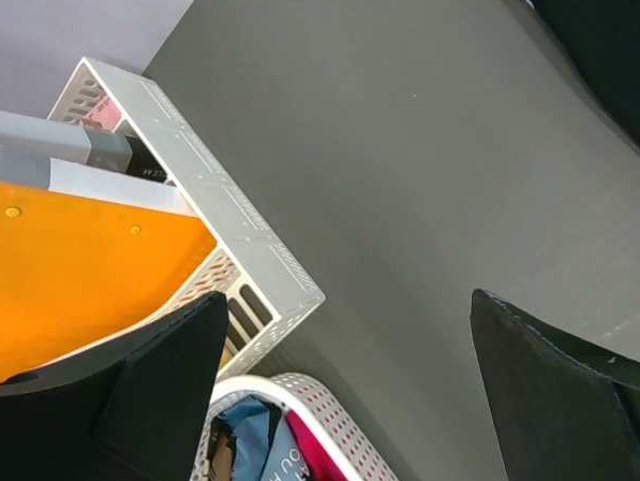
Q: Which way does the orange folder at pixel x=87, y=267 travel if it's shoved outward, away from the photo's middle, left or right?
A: Left.
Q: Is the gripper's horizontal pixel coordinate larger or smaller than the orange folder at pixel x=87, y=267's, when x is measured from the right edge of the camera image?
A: Smaller.
